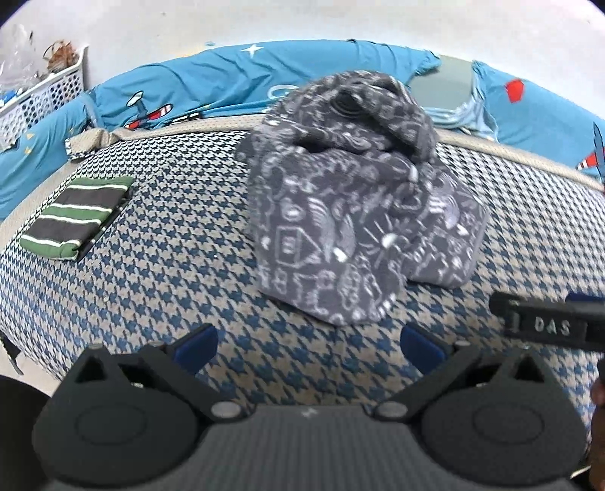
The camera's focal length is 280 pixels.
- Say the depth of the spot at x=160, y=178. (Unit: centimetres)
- Approx. 41.4cm.
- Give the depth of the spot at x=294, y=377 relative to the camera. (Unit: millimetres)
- Approx. 209mm.
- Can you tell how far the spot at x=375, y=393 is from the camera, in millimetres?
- Approx. 195mm.
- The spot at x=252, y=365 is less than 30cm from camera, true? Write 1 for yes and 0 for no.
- 1
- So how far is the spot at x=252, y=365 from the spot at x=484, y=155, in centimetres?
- Approx. 51.9cm.
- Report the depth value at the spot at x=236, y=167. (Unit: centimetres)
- Approx. 41.9cm.
